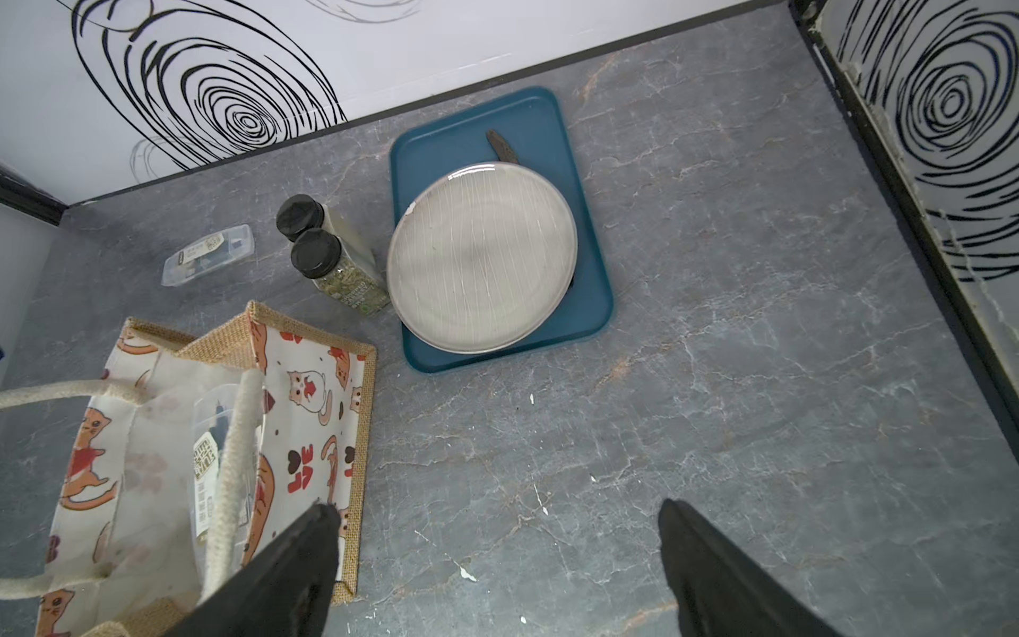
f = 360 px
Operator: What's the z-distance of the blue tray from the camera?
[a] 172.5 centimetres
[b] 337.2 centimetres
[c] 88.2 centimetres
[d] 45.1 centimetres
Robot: d
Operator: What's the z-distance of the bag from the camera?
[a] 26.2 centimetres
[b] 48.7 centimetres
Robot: a
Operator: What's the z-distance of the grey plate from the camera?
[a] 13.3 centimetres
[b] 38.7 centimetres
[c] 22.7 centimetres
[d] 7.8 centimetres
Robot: b
